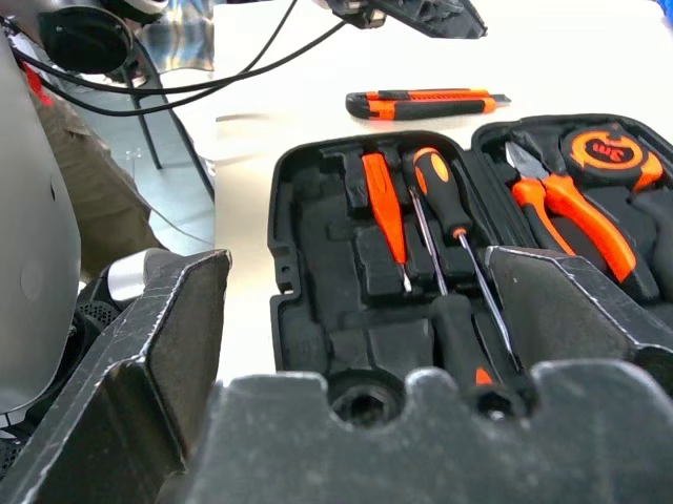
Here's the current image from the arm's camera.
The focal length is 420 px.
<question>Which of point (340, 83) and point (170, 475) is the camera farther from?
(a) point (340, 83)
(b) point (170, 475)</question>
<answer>(a)</answer>
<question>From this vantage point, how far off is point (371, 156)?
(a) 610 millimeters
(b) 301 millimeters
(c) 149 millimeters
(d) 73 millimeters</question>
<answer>(b)</answer>
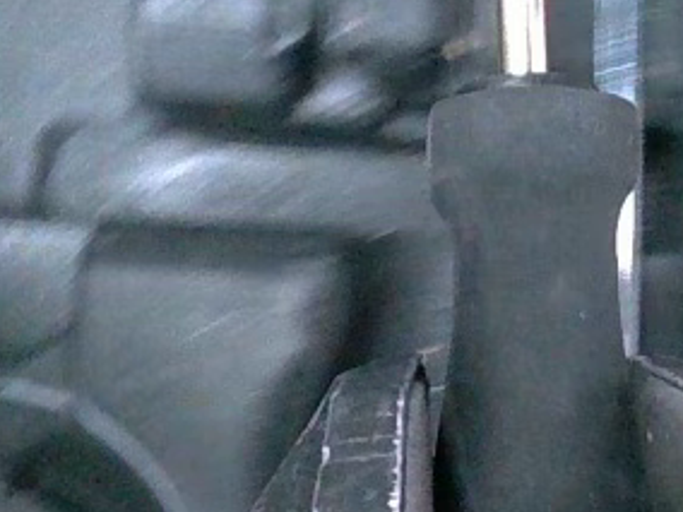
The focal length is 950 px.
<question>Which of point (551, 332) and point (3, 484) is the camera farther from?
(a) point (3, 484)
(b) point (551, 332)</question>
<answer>(a)</answer>
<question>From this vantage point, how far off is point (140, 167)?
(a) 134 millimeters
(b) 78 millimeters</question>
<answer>(a)</answer>
